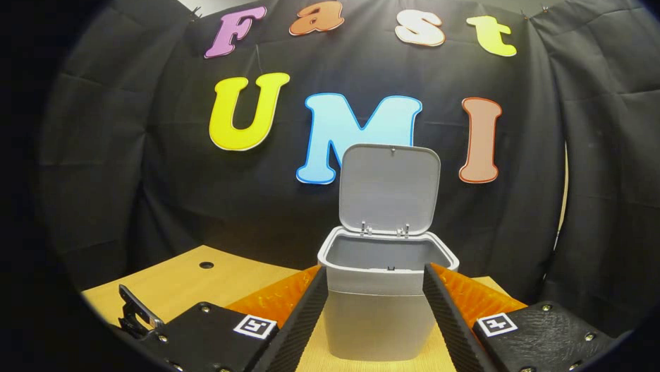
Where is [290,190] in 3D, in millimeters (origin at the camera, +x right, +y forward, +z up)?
(-123, 682, -16)

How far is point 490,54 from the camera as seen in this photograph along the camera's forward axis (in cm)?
50.3

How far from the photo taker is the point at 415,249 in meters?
0.428

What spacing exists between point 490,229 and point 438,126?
42.4 cm

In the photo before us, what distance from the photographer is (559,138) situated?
454 mm

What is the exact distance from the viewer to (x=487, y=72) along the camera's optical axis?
0.515m

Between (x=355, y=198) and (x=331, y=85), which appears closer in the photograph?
(x=355, y=198)

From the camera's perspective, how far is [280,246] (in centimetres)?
73.8

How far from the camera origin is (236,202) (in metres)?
0.738

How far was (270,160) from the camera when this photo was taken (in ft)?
2.258

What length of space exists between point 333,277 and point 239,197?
0.560 m

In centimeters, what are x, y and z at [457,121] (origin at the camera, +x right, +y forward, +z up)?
(36.7, 55.4, 21.4)

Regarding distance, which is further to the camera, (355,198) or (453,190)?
(453,190)

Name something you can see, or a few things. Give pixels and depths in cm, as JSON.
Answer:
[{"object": "bin", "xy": [382, 306], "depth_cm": 26.8}]

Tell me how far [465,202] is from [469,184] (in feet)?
0.209

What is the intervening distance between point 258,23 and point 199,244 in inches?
42.69

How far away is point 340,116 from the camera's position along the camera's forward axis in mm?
617

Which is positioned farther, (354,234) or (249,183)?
(249,183)
